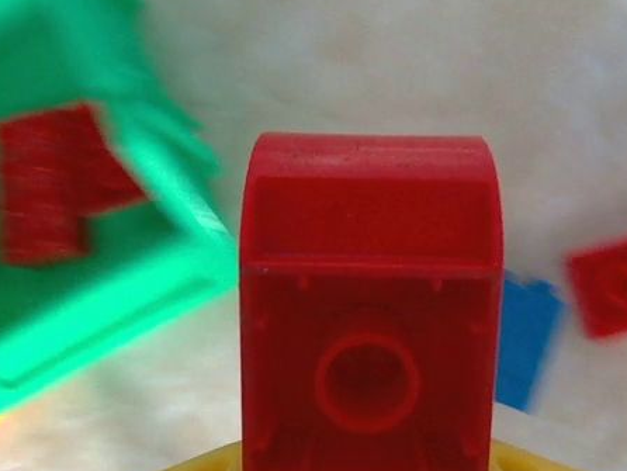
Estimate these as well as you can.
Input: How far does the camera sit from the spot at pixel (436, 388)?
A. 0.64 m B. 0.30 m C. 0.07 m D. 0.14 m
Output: C
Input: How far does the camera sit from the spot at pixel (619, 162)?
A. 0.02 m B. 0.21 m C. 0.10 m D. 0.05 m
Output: B
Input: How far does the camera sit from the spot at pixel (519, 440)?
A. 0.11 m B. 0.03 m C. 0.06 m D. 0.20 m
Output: D
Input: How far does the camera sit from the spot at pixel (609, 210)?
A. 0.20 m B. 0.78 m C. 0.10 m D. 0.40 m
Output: A
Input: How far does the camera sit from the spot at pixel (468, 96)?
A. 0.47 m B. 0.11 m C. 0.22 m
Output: C
